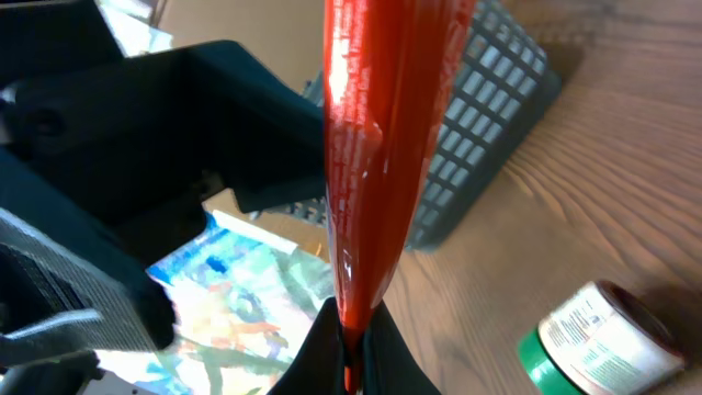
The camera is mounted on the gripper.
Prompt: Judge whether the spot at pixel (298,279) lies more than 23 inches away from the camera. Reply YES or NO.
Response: YES

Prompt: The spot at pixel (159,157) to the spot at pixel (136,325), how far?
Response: ~3.3 inches

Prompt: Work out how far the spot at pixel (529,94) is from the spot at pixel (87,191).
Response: Roughly 19.0 inches.

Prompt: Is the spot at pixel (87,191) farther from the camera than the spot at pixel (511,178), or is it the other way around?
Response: The spot at pixel (511,178), I'd say.

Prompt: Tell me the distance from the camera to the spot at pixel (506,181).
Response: It's 19.2 inches away.

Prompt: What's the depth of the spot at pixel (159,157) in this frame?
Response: The spot at pixel (159,157) sits about 5.1 inches away.

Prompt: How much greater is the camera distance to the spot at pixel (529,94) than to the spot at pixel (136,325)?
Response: The spot at pixel (529,94) is 15.5 inches farther back.

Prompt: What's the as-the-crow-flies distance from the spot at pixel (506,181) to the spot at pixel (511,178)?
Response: Just about 0.4 inches.

